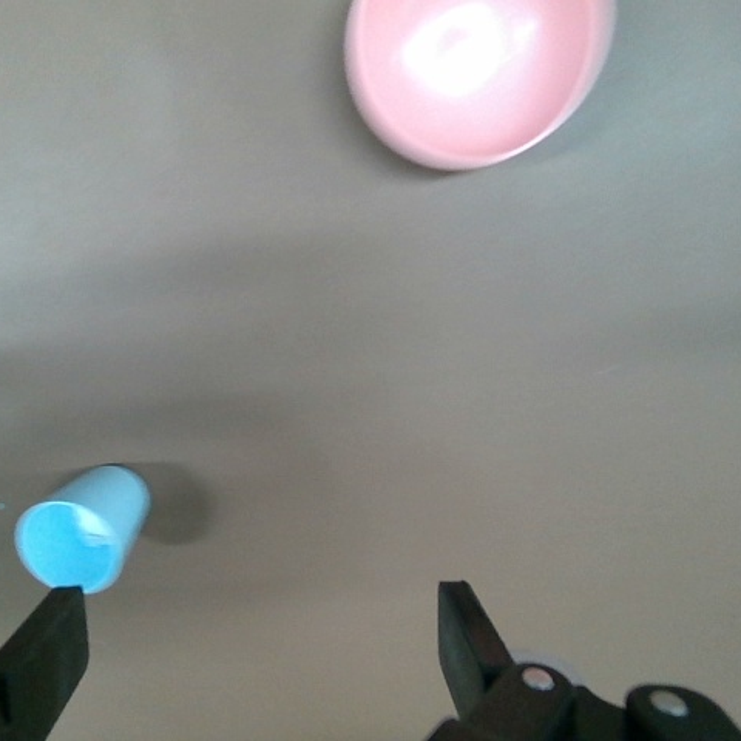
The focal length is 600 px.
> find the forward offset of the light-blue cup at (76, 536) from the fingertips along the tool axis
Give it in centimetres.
about 27.0 centimetres
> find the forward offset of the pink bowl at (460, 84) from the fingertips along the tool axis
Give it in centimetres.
about 22.7 centimetres
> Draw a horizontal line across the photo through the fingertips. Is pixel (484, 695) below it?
yes
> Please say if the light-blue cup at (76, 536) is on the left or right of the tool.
left
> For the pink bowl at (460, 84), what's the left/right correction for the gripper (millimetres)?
109 millimetres to the right
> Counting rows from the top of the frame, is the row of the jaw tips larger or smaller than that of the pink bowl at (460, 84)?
larger
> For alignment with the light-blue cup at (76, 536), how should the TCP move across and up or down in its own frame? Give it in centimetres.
15.6 centimetres to the left and 9.3 centimetres down
